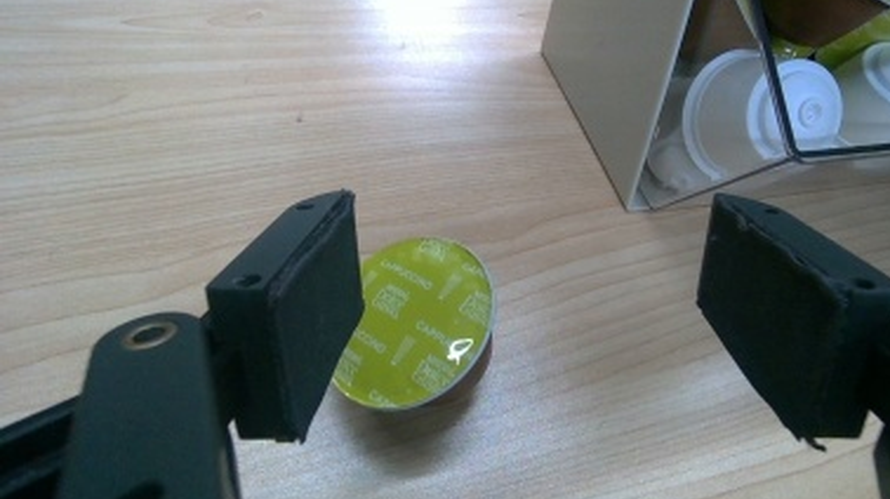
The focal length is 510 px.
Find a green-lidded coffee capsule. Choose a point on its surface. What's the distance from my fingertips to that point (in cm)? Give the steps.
Where the fingertips would meet: pixel (521, 211), depth ≈ 10.8 cm
Green-lidded coffee capsule: pixel (420, 323), depth ≈ 14.5 cm
Forward = object depth - fingertip depth = 14.5 - 10.8 = 3.7 cm
Right of the fingertips ≈ -2.7 cm
Down from the fingertips ≈ 3.0 cm
Total distance = √(forward² + right² + down²) = √(3.7² + (-2.7)² + 3.0²) = 5.5 cm
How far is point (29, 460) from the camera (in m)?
0.06
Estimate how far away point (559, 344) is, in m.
0.19
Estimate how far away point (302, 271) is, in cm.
7.9
